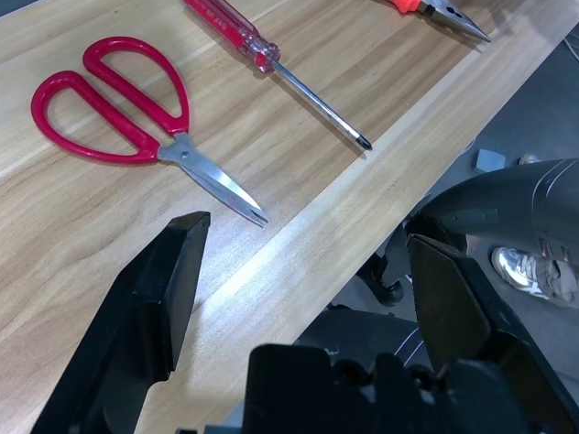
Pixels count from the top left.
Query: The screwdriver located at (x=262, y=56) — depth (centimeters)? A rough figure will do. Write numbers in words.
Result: twenty-six centimetres
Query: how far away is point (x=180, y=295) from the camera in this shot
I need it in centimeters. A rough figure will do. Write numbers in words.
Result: nine centimetres
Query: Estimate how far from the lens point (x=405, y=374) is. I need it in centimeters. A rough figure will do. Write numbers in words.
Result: six centimetres
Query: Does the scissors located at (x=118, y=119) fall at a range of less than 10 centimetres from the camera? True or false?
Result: false
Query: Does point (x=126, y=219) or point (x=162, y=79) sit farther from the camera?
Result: point (x=162, y=79)
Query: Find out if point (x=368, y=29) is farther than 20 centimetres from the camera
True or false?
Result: true
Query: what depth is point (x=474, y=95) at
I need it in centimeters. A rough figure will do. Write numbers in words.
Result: twenty-eight centimetres
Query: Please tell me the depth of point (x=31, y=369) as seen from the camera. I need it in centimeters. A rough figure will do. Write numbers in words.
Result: eighteen centimetres
